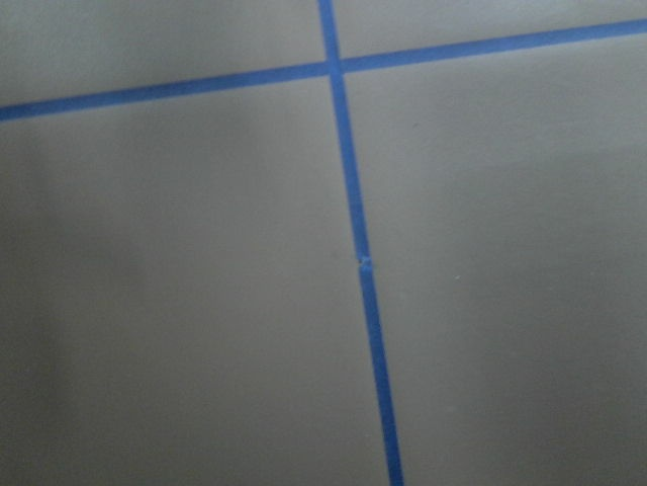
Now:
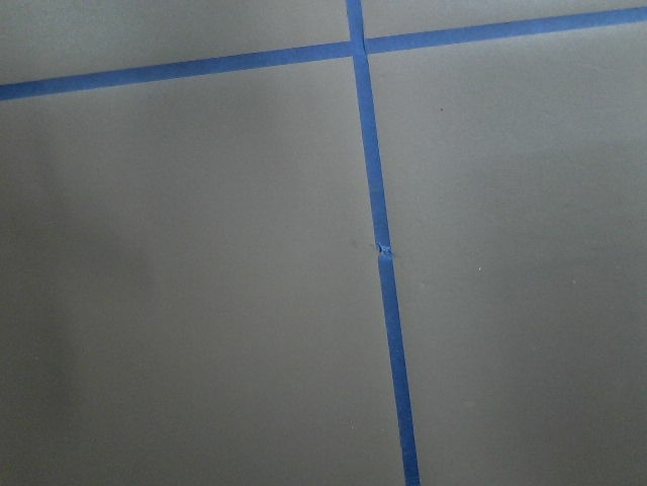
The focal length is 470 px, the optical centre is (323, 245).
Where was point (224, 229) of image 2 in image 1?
[209, 244]
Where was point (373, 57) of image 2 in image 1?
[349, 76]
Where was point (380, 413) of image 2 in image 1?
[364, 420]
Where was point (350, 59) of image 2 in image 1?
[327, 78]
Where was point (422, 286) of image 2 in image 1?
[401, 295]
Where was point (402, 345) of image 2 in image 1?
[384, 353]
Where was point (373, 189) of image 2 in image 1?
[352, 203]
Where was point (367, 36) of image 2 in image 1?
[342, 57]
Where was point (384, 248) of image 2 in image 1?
[364, 259]
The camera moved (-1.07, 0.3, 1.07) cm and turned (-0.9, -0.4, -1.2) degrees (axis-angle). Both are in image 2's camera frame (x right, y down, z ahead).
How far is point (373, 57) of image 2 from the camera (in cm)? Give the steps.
Same point in image 1: (349, 76)
Lens distortion: small
With the camera's turn undone = (349, 76) rotated by (0.9, 0.4, 1.2) degrees = (356, 68)
Parallax in x = 356 - 373 = -17 px
Pixels from centre = 356 - 323 = 33 px
Depth = (focal length * move right - pixels from centre * move ahead) / parallax = (470 * (-1.07) - 33 * 1.07) / (-17) = (-502.9 - 35.31) / (-17) = -538.21 / (-17) = 31.7 cm
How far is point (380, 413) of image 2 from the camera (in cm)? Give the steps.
Same point in image 1: (364, 420)
Lens distortion: small
With the camera's turn undone = (364, 420) rotated by (0.9, 0.4, 1.2) degrees = (363, 413)
Parallax in x = 363 - 380 = -17 px
Pixels from centre = 363 - 323 = 40 px
Depth = (focal length * move right - pixels from centre * move ahead) / parallax = (470 * (-1.07) - 40 * 1.07) / (-17) = (-502.9 - 42.8) / (-17) = -545.7 / (-17) = 32.1 cm
